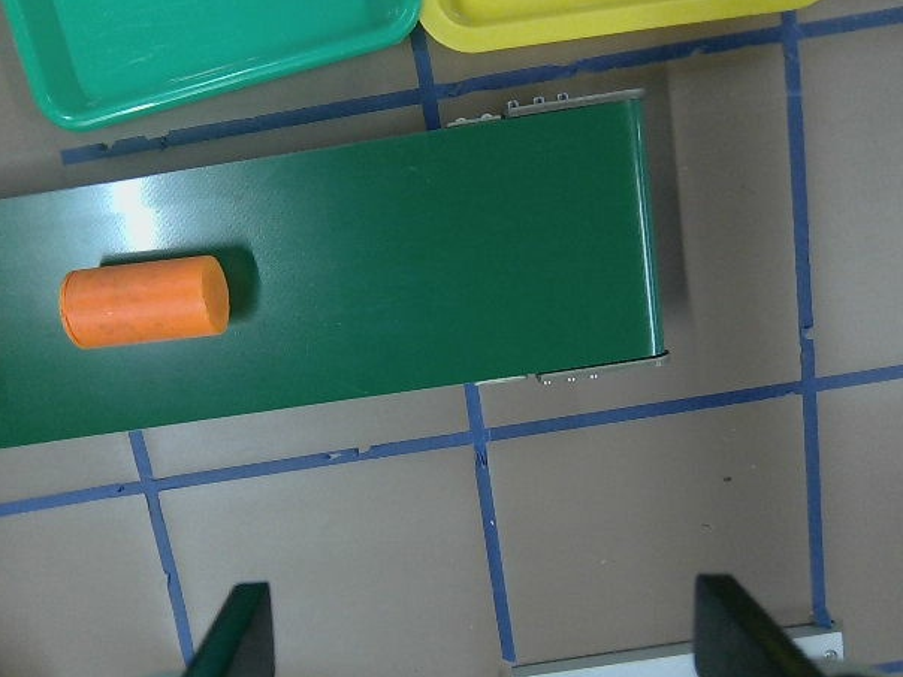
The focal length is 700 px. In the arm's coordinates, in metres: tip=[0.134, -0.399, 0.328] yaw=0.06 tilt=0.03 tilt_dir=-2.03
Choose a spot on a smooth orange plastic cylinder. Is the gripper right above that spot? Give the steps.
Smooth orange plastic cylinder: at (120, 305)
Spot straight below the gripper: (454, 382)
Error right in the image ≈ -0.183 m
Error up in the image ≈ 0.053 m
Image right, in the arm's axes = (cos(yaw), sin(yaw)) = (cos(0.06), sin(0.06)) = (0.998, 0.060)
Image up, in the arm's axes = (-sin(yaw), cos(yaw)) = (-0.060, 0.998)
Move = error right × image right + error up × image up = -0.183 × (0.998, 0.060) + 0.053 × (-0.060, 0.998) = (-0.186, 0.042) m
Goal = tip + move = (0.134, -0.399) + (-0.186, 0.042) = (-0.052, -0.357) m
Distance to move = √((-0.186)² + 0.042²) = 0.191 m
Lined up (within 0.02 m)? 0.191 ≥ 0.02, so no
